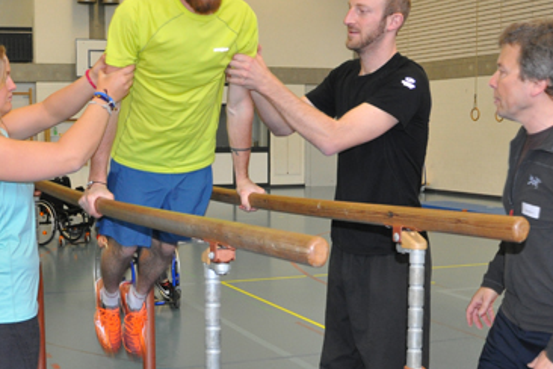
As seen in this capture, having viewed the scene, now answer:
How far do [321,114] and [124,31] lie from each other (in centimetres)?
79

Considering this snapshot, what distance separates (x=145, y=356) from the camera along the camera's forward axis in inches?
153

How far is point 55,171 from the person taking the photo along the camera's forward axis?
2.29m

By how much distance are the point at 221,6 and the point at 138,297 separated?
1.39m

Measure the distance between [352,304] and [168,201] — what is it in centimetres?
91

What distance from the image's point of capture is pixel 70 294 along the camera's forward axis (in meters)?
8.12

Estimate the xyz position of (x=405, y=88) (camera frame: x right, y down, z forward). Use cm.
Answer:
(44, -33, 290)

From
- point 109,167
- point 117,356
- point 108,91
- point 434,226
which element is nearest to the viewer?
point 434,226

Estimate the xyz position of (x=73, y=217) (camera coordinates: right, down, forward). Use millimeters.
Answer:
(-3080, 489, 12112)

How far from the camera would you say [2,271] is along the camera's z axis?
2405mm

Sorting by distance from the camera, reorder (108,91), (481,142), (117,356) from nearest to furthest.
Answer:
(108,91) < (117,356) < (481,142)

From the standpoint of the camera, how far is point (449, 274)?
31.1ft

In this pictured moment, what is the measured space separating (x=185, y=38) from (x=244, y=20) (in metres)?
0.26

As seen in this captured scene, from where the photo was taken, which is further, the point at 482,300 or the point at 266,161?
the point at 266,161

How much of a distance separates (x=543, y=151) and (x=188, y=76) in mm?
1353

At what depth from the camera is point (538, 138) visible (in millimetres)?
2529

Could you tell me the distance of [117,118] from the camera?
10.7 ft

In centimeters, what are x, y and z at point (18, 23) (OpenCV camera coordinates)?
(-696, -434, 2185)

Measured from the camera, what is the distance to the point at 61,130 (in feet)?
68.7

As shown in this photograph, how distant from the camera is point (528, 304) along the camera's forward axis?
8.25 feet

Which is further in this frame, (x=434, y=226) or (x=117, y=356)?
(x=117, y=356)

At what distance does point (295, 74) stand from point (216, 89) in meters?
18.8

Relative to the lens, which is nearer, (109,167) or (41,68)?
(109,167)
